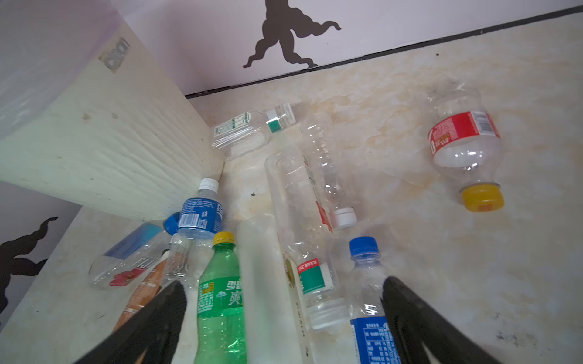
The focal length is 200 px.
Scanning the picture left to right like English text, which would you reach first, the blue cap @ [363, 244] or the green bottle @ [219, 317]?
the green bottle
To keep a tool well away from the green bottle @ [219, 317], on which side of the blue cap @ [363, 244] should it wait, left or right in the image?
right
